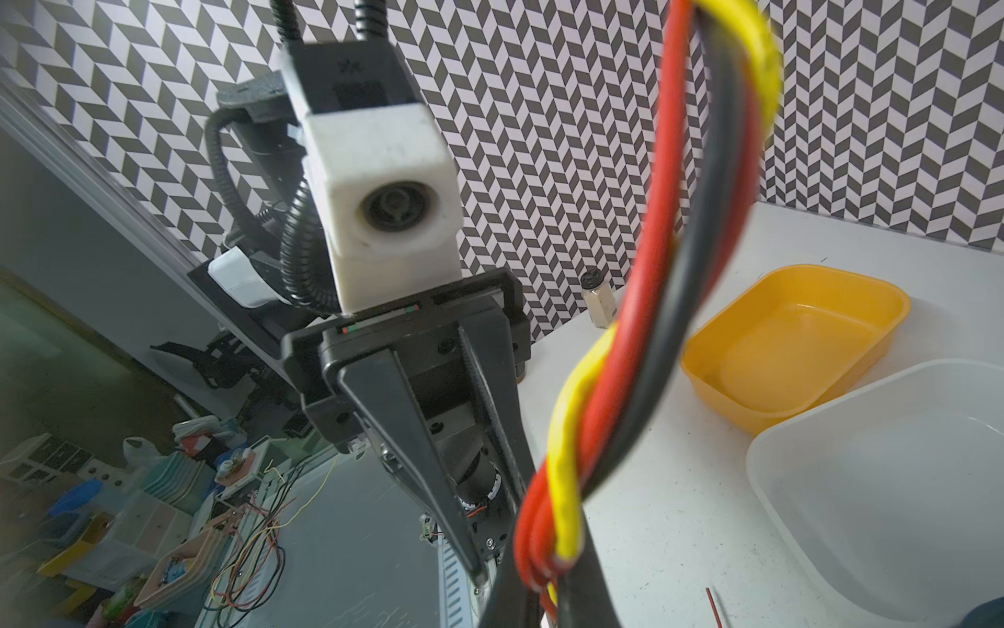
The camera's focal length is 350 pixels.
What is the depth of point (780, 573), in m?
0.334
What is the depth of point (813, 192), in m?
0.684
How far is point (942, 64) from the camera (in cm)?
44.8
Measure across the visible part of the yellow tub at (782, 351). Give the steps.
True span ≈ 26.7 cm
Edges: (713, 408), (873, 278)
Span in the image = √((873 - 713)² + (408 - 278)²) = 206 px
